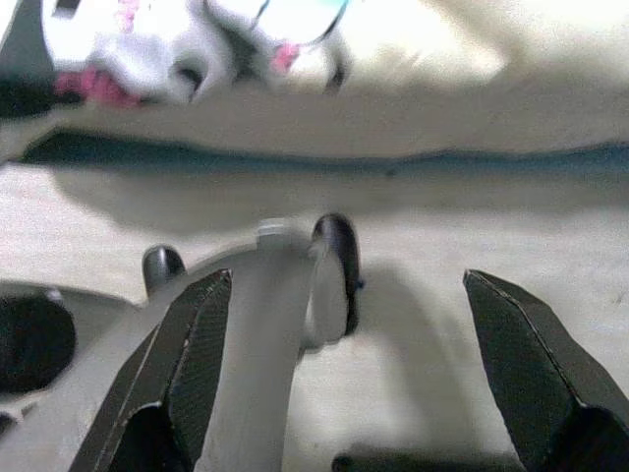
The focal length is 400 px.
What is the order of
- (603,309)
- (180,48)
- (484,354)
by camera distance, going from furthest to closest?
(603,309)
(180,48)
(484,354)

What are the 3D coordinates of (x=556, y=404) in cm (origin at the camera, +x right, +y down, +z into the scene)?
(4.2, 3.1, 7.1)

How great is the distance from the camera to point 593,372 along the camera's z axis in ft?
0.23

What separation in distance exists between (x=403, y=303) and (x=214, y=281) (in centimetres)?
53.5

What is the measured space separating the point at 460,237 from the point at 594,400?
0.56 m

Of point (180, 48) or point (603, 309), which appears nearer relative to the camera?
point (180, 48)

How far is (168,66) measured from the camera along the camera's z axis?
18.8 centimetres

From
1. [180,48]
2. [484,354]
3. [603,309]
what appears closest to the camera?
[484,354]

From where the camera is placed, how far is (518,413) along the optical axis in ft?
0.28

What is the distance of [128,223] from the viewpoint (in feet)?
2.12

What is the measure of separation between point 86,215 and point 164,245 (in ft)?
0.47

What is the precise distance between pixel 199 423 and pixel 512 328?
2.73 inches

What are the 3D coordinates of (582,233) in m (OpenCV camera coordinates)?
(0.387, 0.006, 0.588)

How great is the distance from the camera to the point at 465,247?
596mm

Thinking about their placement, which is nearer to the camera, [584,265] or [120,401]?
[120,401]

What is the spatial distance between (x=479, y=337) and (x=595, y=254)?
60.0 cm

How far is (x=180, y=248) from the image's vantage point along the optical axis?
2.112 ft

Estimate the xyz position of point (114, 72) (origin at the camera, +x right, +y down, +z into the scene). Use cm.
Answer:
(-9.7, -7.5, 19.1)

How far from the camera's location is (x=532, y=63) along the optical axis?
7.26 inches

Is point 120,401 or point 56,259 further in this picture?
point 56,259

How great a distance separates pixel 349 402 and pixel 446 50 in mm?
555

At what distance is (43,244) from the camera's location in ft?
2.16

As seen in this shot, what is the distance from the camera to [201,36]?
179 millimetres
